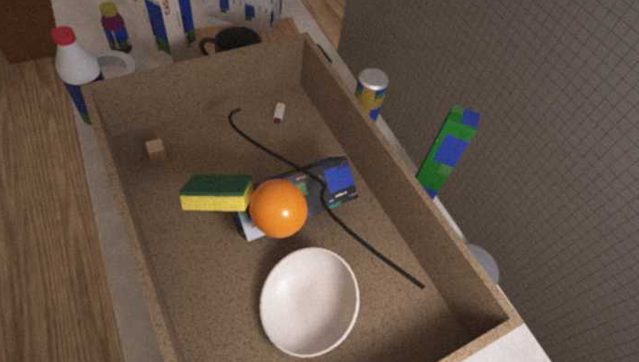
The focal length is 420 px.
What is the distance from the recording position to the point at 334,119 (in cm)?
79.1

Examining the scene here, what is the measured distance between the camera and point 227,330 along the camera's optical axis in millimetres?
591

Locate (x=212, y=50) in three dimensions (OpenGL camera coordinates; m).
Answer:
(-0.232, 0.284, -0.916)

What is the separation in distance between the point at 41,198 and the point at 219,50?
0.93 meters

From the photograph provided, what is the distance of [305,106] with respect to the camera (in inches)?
33.46

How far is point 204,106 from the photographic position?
31.65 inches

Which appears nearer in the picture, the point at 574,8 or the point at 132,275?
the point at 132,275

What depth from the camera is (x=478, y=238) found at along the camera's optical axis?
46.05 inches

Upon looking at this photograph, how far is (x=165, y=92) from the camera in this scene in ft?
2.41

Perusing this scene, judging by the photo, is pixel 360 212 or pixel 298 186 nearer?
pixel 298 186

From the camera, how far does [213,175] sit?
0.60 metres

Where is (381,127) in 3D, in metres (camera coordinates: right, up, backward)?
(0.123, 0.108, -0.845)

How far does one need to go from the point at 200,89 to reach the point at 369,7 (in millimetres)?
768

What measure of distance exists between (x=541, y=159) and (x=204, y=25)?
79.7 centimetres

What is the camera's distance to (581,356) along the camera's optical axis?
3.141 feet

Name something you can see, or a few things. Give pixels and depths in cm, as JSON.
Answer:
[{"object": "bowl", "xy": [309, 302], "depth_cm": 61.1}, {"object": "box", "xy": [447, 148], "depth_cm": 61.8}, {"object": "bottle", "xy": [115, 27], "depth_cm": 82.6}]

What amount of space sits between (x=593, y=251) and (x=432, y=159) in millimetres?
458
